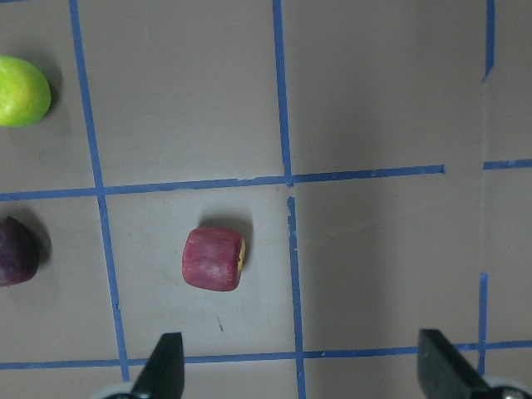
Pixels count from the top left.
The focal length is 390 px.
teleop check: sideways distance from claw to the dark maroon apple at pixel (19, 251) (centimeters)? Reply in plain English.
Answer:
The horizontal offset in the image from the tool tip to the dark maroon apple at pixel (19, 251) is 31.3cm to the left.
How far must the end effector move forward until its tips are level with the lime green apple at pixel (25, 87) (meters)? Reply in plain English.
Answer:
The forward distance from the fingertips along the gripper's pointing direction to the lime green apple at pixel (25, 87) is 0.274m.
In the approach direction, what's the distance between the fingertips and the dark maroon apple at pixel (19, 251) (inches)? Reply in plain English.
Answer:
To be level with the dark maroon apple at pixel (19, 251), the gripper must still advance 11.6in.
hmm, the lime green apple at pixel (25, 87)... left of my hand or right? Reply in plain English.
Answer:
Measured against the claw, the lime green apple at pixel (25, 87) lies left.
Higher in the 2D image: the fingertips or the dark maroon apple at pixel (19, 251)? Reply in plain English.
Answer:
In the 2D image, the dark maroon apple at pixel (19, 251) appears higher than the fingertips.
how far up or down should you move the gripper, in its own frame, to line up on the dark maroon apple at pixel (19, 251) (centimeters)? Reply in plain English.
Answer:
The gripper's vertical error to the dark maroon apple at pixel (19, 251), expressed in its own frame, is 3.7cm down.
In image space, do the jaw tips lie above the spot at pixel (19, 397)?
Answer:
Yes.
